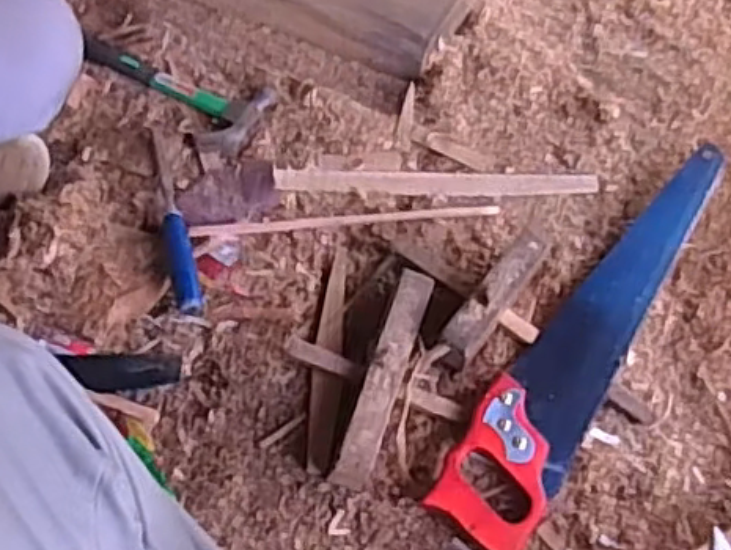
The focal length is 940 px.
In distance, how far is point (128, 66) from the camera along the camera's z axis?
97.7 centimetres

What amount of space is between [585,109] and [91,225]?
500 millimetres

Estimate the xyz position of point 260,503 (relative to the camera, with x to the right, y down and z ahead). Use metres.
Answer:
(-0.087, 0.190, 0.772)

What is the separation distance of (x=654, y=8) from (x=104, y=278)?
2.160 ft

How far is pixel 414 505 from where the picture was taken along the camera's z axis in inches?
30.58

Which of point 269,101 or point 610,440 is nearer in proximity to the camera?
point 610,440

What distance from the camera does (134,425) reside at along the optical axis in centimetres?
79.0

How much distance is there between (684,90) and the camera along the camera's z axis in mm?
982

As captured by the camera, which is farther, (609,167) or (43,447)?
(609,167)

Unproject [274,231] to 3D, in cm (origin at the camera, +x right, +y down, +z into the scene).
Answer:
(-8.6, -4.1, 88.6)

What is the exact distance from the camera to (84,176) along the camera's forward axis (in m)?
0.920

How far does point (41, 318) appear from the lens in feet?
2.726

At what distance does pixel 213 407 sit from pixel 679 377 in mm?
408

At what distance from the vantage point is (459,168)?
3.038ft

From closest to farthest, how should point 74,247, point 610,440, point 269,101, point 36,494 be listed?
point 36,494, point 610,440, point 74,247, point 269,101

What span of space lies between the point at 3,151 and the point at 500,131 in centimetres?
47.6

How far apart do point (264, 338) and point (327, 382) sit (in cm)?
7.4

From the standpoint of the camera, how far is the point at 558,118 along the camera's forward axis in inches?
37.70

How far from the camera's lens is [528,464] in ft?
2.513

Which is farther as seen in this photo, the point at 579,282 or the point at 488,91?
the point at 488,91

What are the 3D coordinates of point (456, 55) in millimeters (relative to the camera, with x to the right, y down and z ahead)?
(95, -229, 992)

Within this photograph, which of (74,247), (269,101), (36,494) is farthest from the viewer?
(269,101)

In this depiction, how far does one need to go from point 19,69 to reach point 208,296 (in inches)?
9.69
